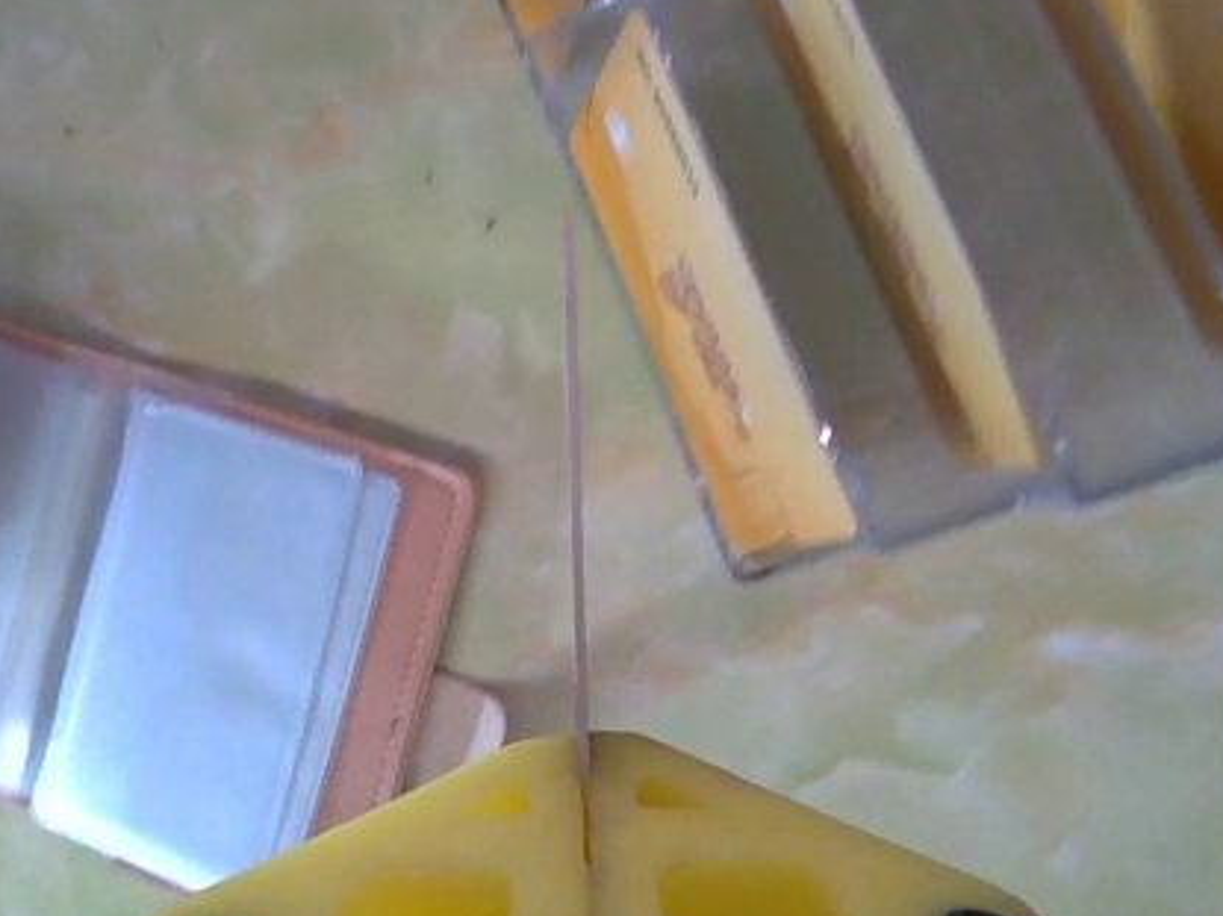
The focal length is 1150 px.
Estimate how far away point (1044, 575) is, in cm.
20.0
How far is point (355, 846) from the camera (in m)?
0.07
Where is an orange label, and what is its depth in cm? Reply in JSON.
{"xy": [752, 431], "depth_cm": 18.6}
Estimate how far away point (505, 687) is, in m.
0.23
